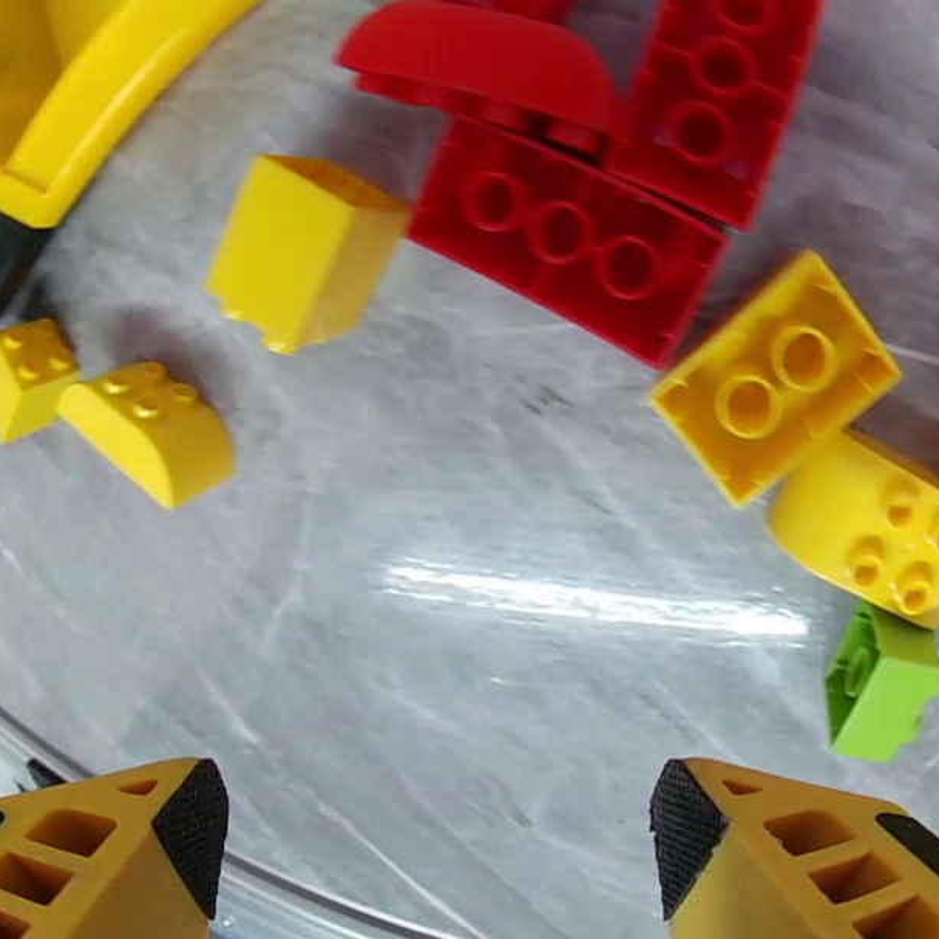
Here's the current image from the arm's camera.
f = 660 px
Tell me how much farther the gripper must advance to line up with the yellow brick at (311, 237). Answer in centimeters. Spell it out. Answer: nine centimetres
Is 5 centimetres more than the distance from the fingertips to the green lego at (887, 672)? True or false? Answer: false
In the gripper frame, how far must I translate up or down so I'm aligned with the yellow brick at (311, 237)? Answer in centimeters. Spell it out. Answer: up: seven centimetres
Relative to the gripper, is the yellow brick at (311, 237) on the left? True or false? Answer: true
